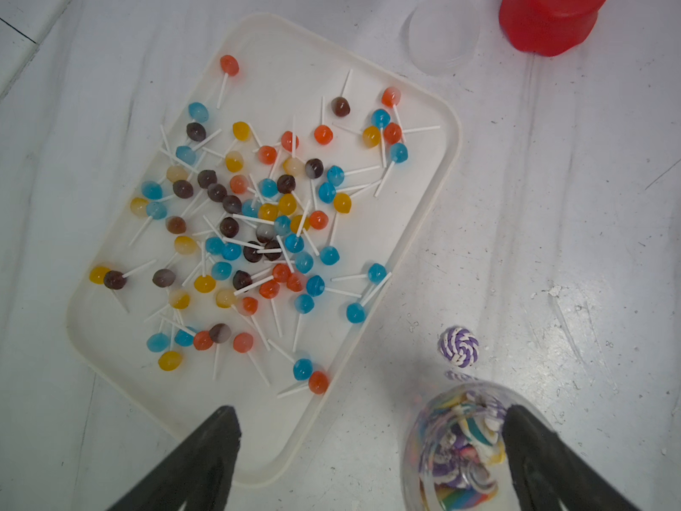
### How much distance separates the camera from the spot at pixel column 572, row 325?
I'd estimate 7.4 in.

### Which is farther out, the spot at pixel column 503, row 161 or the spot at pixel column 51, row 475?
The spot at pixel column 51, row 475 is further.

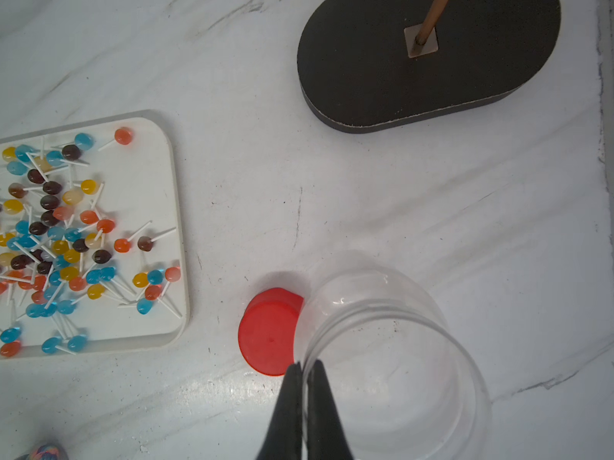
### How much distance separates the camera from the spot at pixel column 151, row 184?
I'd estimate 10.6 in.

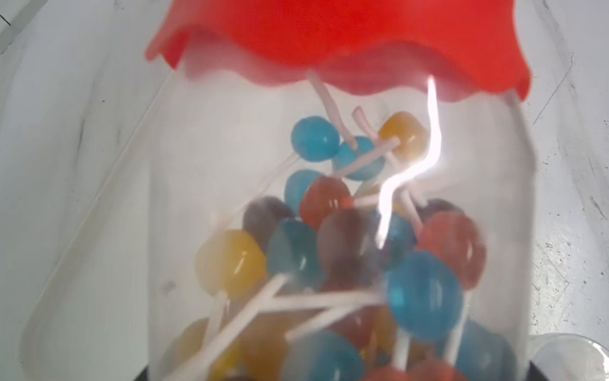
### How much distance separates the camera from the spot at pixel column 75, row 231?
I'd estimate 13.4 in.

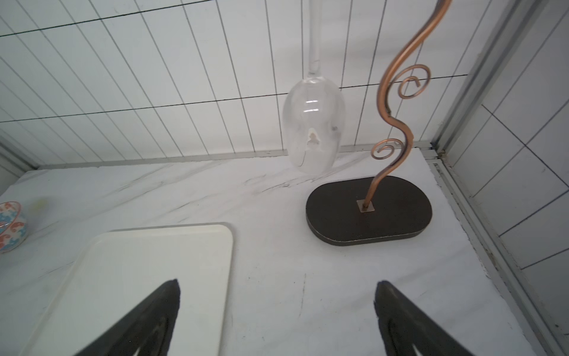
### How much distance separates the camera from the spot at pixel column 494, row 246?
I'd estimate 13.2 in.

